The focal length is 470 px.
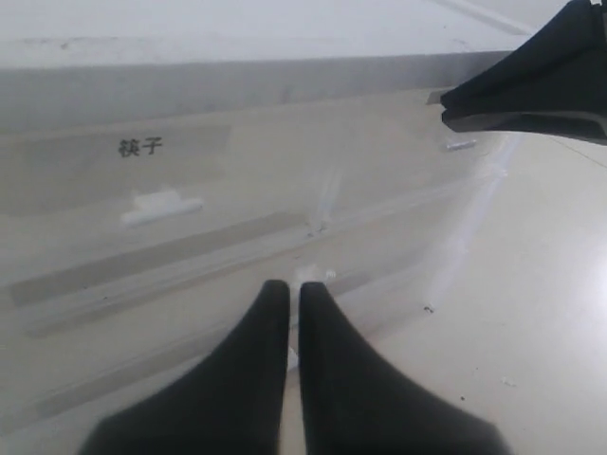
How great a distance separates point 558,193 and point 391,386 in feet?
2.176

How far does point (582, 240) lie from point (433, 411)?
58.4 cm

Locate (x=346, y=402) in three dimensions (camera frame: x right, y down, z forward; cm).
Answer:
(0.6, 2.6, 6.4)

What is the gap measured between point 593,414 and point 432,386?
0.410 feet

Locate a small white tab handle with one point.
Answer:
[460,144]

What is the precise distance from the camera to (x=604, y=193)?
26.36 inches

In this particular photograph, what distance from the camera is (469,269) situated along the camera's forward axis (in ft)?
1.535

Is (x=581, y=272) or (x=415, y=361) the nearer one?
(x=415, y=361)

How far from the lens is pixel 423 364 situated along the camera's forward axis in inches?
14.26

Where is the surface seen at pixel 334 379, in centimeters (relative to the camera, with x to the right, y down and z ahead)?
(0.5, 2.6, 7.1)

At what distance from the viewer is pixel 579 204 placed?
2.064ft

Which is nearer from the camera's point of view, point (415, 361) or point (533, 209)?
point (415, 361)

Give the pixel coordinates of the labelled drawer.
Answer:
(143, 161)

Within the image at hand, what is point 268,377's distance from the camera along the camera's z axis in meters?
0.071

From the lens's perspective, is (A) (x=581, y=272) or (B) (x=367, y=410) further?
(A) (x=581, y=272)

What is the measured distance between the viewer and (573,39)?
18.4 centimetres

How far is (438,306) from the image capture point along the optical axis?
1.361ft

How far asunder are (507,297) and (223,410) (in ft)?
1.444

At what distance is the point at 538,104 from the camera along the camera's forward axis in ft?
0.638
